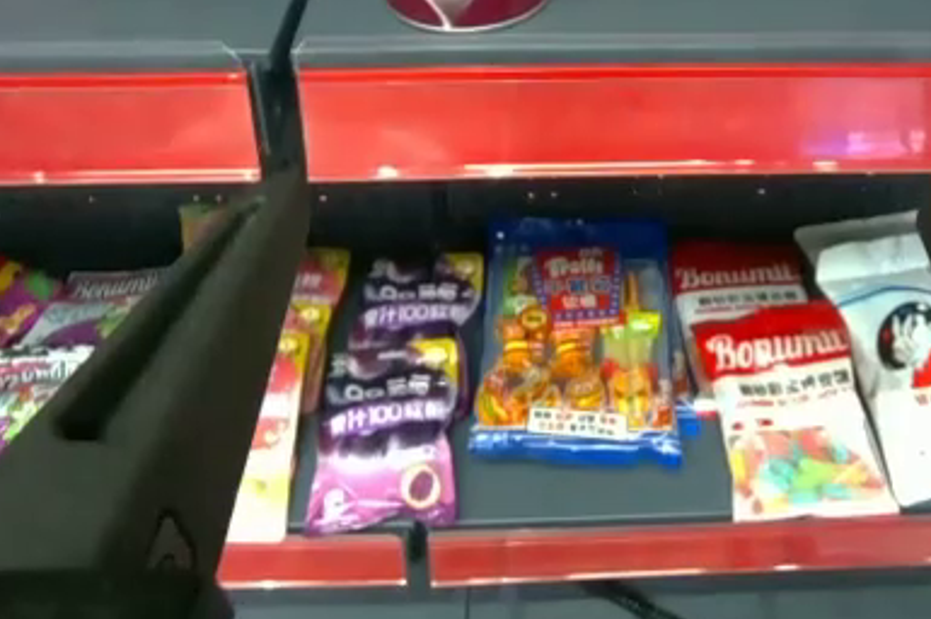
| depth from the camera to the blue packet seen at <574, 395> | 61.9 centimeters |
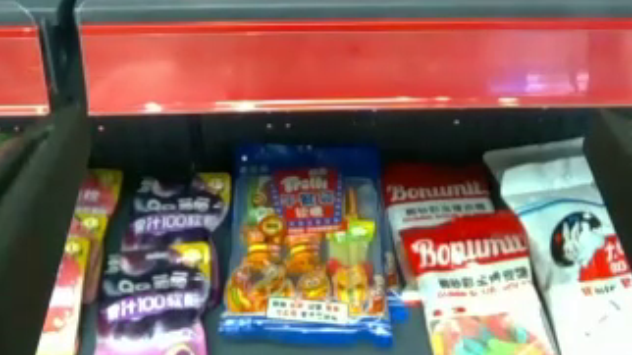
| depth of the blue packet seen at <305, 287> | 61.9 centimeters |
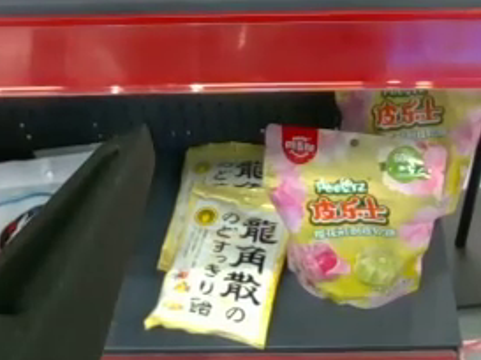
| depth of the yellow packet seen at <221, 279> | 64.4 centimeters |
